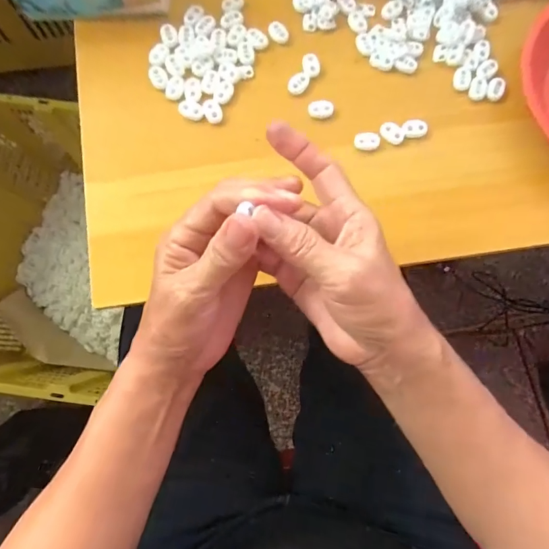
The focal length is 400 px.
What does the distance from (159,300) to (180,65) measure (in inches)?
9.64

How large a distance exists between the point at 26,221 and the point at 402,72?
746 millimetres

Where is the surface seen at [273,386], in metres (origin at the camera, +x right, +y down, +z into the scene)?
(-0.002, 0.234, 0.838)

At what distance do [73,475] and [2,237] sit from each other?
25.36 inches

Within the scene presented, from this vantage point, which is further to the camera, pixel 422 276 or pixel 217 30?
pixel 422 276

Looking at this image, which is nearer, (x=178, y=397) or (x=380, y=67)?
(x=178, y=397)

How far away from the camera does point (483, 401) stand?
25.0cm

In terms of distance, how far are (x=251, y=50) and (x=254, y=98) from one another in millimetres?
49

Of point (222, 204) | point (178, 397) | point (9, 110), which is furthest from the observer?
point (9, 110)

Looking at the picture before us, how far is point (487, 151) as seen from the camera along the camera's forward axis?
366mm

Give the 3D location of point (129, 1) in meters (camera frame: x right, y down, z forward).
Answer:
(-0.130, -0.245, 0.361)

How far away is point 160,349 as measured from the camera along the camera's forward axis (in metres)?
0.24

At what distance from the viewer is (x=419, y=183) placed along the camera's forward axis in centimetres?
36.4

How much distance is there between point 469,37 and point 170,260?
13.81 inches

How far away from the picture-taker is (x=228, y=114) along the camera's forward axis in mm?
367

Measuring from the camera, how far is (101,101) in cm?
36.3

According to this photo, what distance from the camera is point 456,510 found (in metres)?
0.29

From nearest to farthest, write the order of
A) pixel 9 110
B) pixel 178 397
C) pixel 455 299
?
pixel 178 397
pixel 9 110
pixel 455 299

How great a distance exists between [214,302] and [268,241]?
0.05 meters

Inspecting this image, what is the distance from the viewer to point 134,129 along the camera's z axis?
36.4 cm

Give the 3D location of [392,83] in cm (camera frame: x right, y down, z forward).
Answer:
(11.2, -18.0, 37.9)

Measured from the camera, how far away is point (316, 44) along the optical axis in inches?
15.06

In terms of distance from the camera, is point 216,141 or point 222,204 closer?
point 222,204
